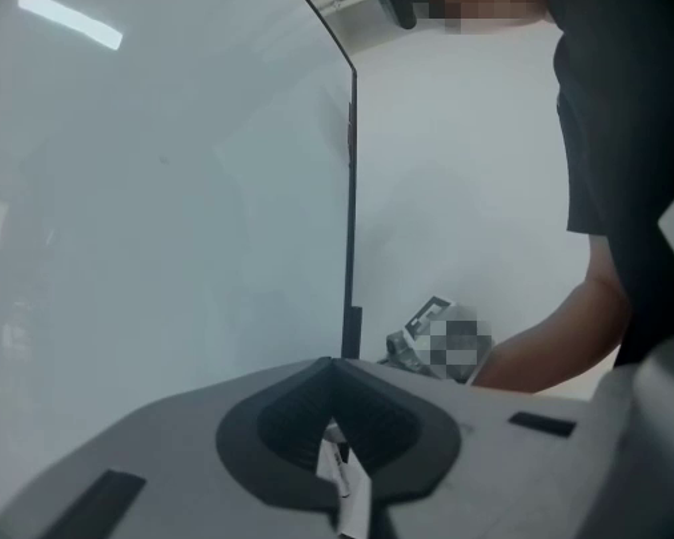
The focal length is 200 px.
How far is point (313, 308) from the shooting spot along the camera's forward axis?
0.239 meters

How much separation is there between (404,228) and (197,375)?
0.642 metres

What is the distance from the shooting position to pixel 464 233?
0.538 meters

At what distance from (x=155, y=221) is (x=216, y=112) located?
0.102 meters

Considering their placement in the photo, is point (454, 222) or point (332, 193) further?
point (454, 222)

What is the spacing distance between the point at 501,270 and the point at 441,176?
0.353m

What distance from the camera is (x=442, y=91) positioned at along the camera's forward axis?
0.609 m

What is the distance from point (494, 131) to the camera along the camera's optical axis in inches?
19.83

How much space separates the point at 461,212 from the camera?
0.547m

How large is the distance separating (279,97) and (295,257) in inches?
7.36

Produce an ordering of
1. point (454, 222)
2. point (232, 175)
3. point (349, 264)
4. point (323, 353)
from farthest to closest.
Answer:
point (454, 222) → point (349, 264) → point (323, 353) → point (232, 175)

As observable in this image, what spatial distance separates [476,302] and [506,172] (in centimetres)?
42.1

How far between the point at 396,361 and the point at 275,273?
16.7 cm

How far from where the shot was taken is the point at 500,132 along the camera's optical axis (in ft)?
1.621

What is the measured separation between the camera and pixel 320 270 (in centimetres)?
25.4

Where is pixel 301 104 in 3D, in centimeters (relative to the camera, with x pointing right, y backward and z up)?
(-4.6, -21.5, 21.8)

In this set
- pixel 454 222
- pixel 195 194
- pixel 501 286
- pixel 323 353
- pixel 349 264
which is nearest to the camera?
pixel 195 194

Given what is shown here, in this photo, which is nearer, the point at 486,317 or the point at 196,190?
the point at 196,190

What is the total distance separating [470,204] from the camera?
21.07 inches

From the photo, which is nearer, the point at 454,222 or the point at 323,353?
the point at 323,353

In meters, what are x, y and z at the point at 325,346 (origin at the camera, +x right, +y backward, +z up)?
(-0.015, -0.261, -0.104)

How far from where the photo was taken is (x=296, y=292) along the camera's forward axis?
0.211 meters

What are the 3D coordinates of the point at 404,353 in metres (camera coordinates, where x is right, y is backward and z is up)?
(0.076, -0.214, -0.096)
